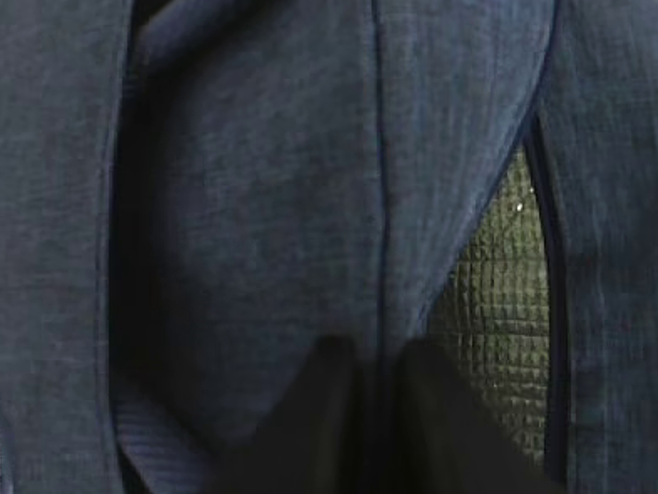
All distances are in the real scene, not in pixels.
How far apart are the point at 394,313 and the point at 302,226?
0.020 meters

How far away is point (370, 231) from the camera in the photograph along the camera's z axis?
0.373 ft

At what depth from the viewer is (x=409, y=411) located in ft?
0.318

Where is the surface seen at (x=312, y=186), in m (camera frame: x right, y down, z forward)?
(-0.002, -0.009, 0.122)

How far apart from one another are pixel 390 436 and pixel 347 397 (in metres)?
0.011

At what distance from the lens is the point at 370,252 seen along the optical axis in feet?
0.374

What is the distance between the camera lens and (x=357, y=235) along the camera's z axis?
11.5 cm

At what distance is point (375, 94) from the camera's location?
114 millimetres

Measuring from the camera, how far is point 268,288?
128 millimetres

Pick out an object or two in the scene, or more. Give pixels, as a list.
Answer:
- lunch bag [265, 146]

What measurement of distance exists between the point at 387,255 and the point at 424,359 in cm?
1.5

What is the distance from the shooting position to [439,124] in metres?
0.114

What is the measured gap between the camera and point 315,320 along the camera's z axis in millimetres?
121

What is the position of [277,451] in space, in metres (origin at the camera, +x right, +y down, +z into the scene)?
(-0.005, 0.021, 0.087)
